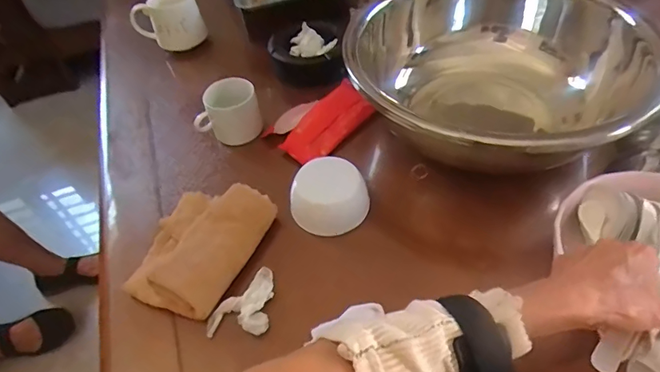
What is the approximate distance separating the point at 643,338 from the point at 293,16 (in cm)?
63.7

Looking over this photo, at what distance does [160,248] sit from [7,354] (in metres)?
0.684

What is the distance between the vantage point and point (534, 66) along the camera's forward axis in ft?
1.958

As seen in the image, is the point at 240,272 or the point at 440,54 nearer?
the point at 240,272

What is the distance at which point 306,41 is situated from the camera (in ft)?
2.377

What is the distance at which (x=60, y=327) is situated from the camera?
962 millimetres

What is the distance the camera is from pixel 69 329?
96.9cm

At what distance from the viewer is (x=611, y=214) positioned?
17.57 inches

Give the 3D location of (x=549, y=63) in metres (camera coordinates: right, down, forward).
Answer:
(0.294, -0.165, 0.589)

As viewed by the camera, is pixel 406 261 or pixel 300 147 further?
pixel 300 147

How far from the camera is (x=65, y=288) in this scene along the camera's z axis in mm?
1053

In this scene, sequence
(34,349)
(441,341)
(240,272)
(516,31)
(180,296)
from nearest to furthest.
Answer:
(441,341) → (180,296) → (240,272) → (516,31) → (34,349)

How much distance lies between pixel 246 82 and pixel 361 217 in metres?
0.258

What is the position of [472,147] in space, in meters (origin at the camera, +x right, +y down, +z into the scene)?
(0.163, -0.043, 0.501)

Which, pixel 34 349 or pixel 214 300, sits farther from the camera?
pixel 34 349

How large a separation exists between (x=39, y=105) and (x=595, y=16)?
1499 millimetres

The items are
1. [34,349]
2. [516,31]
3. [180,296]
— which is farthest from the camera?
[34,349]

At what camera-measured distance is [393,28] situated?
0.578 metres

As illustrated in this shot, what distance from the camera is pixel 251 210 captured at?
0.492 meters

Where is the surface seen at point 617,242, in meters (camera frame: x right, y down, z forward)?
(0.218, 0.043, 0.332)

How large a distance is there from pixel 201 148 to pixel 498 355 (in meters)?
0.492

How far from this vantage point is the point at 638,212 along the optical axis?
0.434 m

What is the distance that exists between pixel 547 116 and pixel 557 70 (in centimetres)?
6.4
